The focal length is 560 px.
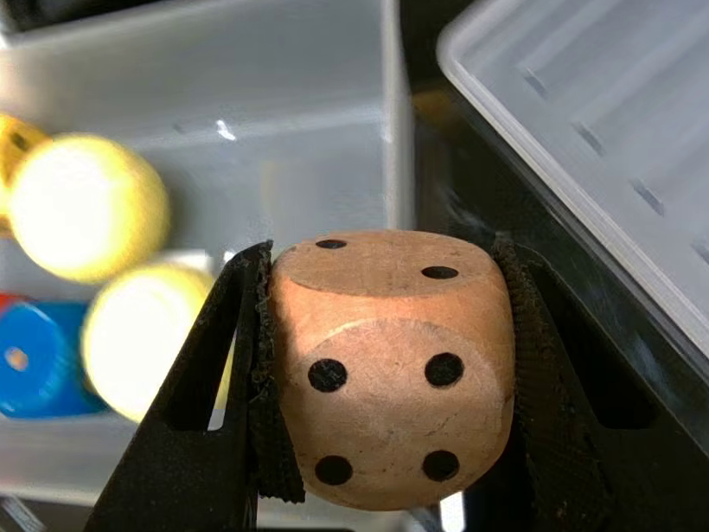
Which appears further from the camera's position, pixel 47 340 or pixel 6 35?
pixel 6 35

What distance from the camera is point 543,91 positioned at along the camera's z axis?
0.228 metres

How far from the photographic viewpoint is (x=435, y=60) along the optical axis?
25.0 cm

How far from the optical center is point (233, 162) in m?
0.270

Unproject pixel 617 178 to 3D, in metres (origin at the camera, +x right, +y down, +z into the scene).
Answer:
(0.100, -0.033, 0.216)

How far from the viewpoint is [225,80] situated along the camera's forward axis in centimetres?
24.5

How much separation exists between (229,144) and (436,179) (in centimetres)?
10.3

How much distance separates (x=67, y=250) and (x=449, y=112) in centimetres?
17.1

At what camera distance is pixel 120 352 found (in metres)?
0.201

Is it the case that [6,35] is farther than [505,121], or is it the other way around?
[6,35]

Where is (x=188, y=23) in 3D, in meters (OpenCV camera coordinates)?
(-0.063, -0.092, 0.210)

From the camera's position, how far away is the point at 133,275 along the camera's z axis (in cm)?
20.9

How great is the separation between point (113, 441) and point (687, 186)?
0.264m

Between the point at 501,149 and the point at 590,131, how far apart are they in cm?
3.5

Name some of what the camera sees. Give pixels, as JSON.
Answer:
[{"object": "cream die", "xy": [392, 368]}, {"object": "clear box", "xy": [312, 95]}]

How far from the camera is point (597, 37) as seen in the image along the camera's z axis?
0.734 ft

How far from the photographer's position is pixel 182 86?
249 mm
